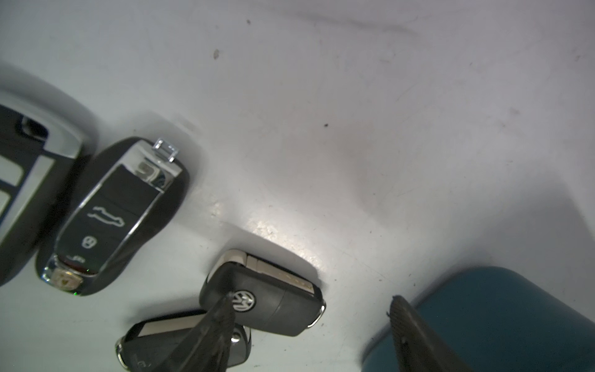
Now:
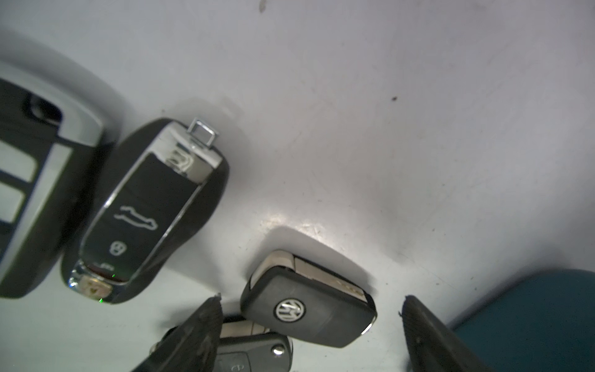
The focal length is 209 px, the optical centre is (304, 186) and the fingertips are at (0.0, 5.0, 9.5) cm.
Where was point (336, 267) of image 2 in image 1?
[288, 264]
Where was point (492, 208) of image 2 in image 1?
[418, 214]
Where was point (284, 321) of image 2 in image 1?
[238, 311]
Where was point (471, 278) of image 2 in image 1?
[409, 275]
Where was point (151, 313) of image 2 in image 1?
[118, 308]
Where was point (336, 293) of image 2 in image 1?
[283, 285]
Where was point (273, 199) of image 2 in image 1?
[230, 204]
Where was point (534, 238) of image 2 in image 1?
[457, 239]
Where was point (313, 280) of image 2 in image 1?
[262, 274]
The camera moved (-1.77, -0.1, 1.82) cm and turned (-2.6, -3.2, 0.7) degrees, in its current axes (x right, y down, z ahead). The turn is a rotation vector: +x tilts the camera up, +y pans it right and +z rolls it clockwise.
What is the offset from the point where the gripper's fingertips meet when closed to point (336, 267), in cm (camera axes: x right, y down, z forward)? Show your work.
Same point in image 1: (288, 264)
Lens distortion: small
Without the rotation = (288, 264) rotated by (2.6, 3.2, -0.7) degrees = (301, 253)
Disparity in x = 301 − 336 = -35 px
Pixels from centre = 301 − 304 = -3 px
Depth = (focal length × move right − pixels from centre × move ahead) / disparity = (209 × (-1.77) − (-3) × 1.82) / (-35) = (-369.93 − (-5.46)) / (-35) = -364.47 / (-35) = 10.4 cm
Right of the camera ≈ 1.6 cm
Down from the camera ≈ 3.8 cm
Offset = (right, down, depth) − fingertips = (1.6, 3.8, 10.4) − (0.0, 5.0, 9.5) = (1.6, -1.2, 0.9) cm
Is that point where the fingertips would close? maybe
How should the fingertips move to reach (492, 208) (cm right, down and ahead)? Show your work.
Same point in image 1: (418, 214)
Lens distortion: small
Without the rotation = (418, 214) rotated by (2.6, 3.2, -0.7) degrees = (433, 204)
Disparity in x = 433 − 492 = -59 px
Pixels from centre = 433 − 304 = 129 px
Depth = (focal length × move right − pixels from centre × move ahead) / disparity = (209 × (-1.77) − 129 × 1.82) / (-59) = (-369.93 − 234.78) / (-59) = -604.71 / (-59) = 10.2 cm
Right of the camera = (x − centre x) × depth / focal length = (492 − 304) × 10.2 / 209 = 9.2 cm
Down from the camera = (y − centre y) × depth / focal length = (208 − 186) × 10.2 / 209 = 1.1 cm
Offset = (right, down, depth) − fingertips = (9.2, 1.1, 10.2) − (0.0, 5.0, 9.5) = (9.2, -3.9, 0.7) cm
Is that point where the fingertips would close? no
